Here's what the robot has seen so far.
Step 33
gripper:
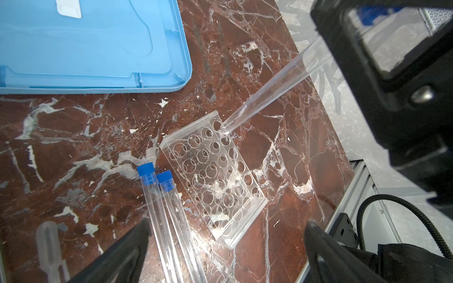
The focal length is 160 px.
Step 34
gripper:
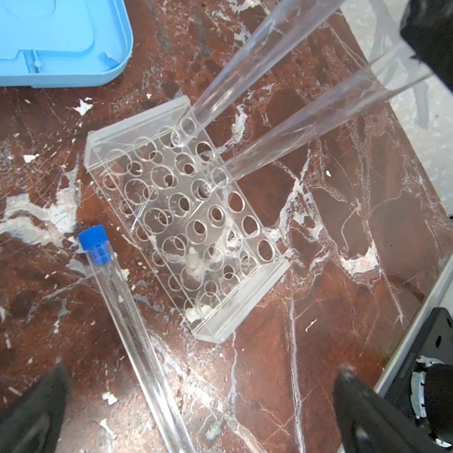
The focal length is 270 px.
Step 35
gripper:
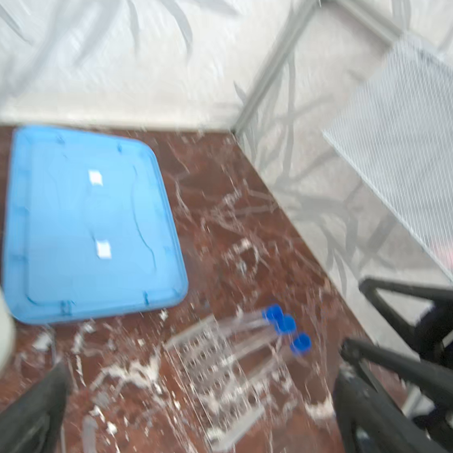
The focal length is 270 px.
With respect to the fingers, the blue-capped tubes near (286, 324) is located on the right.
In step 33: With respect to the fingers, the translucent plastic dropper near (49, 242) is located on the left.
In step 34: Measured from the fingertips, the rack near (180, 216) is 0.124 m away.
